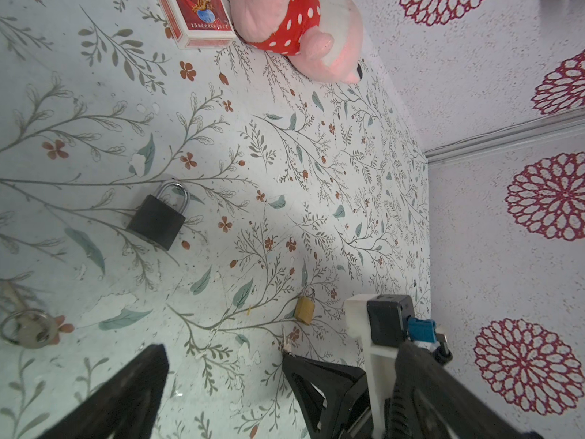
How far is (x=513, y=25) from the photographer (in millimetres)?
489

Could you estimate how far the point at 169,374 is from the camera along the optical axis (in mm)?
184

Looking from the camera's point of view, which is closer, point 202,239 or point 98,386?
point 98,386

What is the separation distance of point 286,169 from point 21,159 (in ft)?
0.744

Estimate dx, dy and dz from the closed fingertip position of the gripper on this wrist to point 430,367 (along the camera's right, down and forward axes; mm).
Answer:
(48, -7, -16)

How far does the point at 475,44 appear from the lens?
0.529 m

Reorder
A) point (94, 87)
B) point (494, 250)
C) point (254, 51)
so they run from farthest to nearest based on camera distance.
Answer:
1. point (494, 250)
2. point (254, 51)
3. point (94, 87)

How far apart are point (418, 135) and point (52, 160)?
86.1cm

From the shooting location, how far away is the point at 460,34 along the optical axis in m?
0.515

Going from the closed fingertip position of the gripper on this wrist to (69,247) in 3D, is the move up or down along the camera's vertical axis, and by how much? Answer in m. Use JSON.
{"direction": "up", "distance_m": 0.034}

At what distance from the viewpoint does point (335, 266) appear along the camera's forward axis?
0.360 meters

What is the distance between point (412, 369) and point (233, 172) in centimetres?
21.0

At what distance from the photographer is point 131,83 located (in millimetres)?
185

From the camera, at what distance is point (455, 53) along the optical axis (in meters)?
0.549

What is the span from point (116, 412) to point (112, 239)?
0.133 meters

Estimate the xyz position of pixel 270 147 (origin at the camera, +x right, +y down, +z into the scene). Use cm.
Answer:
(-2.8, -7.9, 28.8)

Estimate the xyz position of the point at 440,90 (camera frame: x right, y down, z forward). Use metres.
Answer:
(0.373, -0.306, 0.633)

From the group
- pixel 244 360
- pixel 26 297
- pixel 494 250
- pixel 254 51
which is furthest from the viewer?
pixel 494 250

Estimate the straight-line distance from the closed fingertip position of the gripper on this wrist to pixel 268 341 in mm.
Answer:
177

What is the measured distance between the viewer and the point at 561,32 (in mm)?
487

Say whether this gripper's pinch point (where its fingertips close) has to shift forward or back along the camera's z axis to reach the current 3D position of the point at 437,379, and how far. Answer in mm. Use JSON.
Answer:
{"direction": "back", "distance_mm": 20}

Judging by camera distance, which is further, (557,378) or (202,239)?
(557,378)

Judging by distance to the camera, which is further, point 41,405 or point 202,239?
point 202,239

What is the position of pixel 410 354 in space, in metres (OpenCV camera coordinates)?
(0.041, 0.044, 0.088)

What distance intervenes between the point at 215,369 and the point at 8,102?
224mm

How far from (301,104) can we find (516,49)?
516mm

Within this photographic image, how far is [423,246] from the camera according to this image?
66.8 cm
